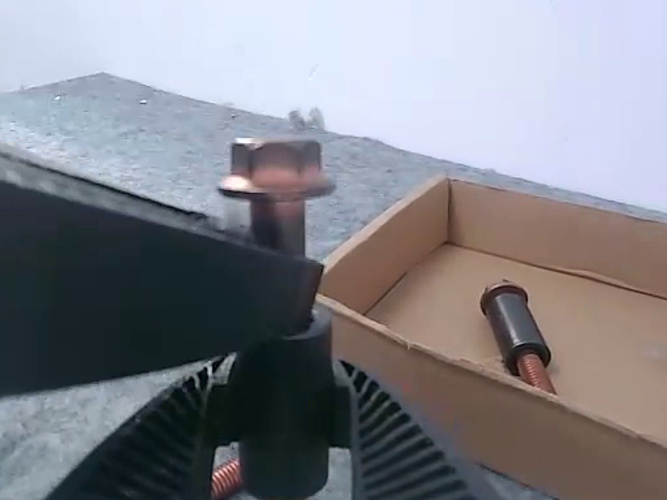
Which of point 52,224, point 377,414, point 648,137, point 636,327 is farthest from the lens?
point 648,137

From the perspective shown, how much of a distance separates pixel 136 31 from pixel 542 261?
1.703 ft

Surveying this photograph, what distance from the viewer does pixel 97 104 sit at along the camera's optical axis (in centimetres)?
58.2

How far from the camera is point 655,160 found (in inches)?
15.55

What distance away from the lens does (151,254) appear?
75 mm

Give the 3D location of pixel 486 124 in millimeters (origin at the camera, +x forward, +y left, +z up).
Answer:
(452, -117, 96)

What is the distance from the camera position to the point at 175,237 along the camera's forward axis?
7.8 centimetres

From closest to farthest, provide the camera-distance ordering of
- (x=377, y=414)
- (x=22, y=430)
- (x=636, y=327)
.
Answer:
(x=377, y=414) → (x=22, y=430) → (x=636, y=327)

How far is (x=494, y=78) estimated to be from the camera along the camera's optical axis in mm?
437

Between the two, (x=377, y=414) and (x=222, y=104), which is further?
(x=222, y=104)

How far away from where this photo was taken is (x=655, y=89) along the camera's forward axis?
1.250 ft

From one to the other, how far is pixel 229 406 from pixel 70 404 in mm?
129

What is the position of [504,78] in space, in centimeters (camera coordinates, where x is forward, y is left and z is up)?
(43.2, -12.5, 12.5)

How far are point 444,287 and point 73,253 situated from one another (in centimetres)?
24.8

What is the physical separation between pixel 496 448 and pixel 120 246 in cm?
15.7

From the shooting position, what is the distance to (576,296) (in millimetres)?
294

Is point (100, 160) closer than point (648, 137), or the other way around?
point (648, 137)

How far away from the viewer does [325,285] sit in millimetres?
233

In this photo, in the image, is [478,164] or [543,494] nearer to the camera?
[543,494]

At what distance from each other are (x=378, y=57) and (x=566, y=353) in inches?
12.32

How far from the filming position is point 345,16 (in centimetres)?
48.7

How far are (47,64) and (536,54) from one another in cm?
62.2

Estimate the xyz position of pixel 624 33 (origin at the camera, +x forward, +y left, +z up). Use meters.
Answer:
(0.380, -0.186, 0.139)
